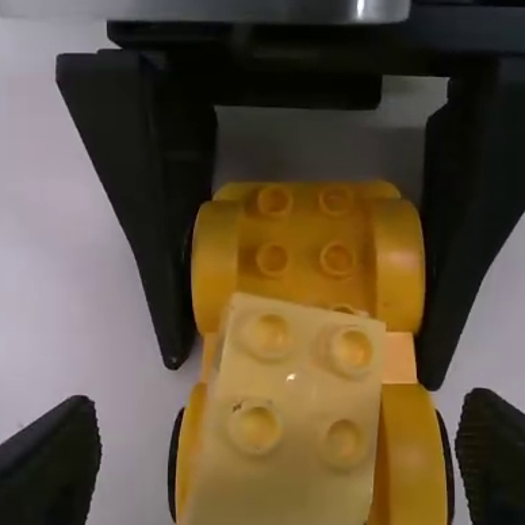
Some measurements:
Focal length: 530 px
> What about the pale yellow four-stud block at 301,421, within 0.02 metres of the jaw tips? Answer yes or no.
Yes
